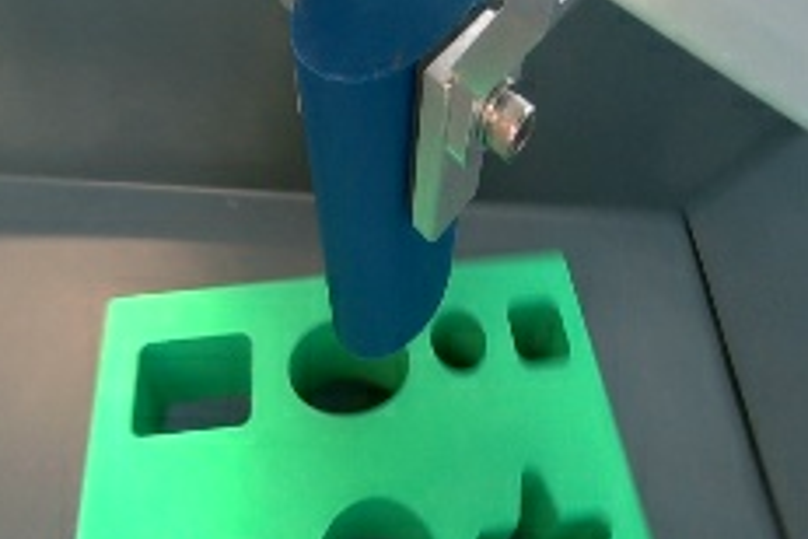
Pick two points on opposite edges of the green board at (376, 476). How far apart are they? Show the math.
Real size ≈ 22.9 cm
Edge pixels: (85, 476), (627, 476)
Size in pixels = 627 − 85 = 542 px
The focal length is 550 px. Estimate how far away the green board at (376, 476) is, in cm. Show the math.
Distance from the camera = focal length × real size / size in pixels = 550 × 22.9 / 542 = 23.2 cm
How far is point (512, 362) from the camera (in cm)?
25.5
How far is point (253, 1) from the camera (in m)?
0.296
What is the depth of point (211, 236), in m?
0.344
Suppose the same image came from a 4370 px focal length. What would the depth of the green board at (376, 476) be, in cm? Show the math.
Distance from the camera = focal length × real size / size in pixels = 4370 × 22.9 / 542 = 184.6 cm
